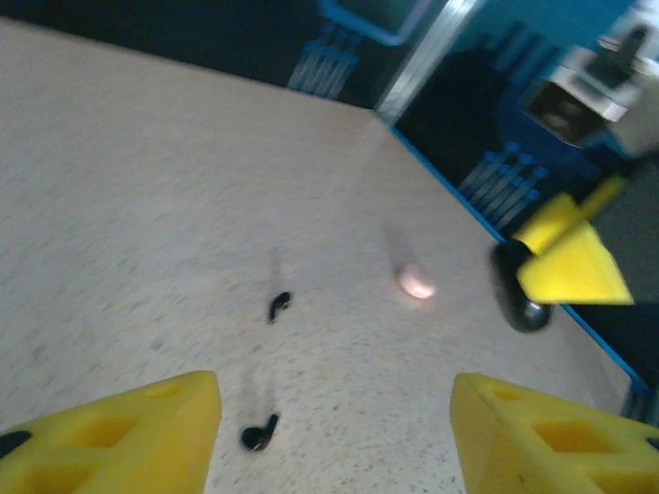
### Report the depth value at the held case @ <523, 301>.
0.184 meters

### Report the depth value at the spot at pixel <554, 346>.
0.559 meters

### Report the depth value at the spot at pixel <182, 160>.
0.419 meters

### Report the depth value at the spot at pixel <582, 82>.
0.196 meters

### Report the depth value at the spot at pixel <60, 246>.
0.277 meters

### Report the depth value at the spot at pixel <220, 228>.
0.375 meters

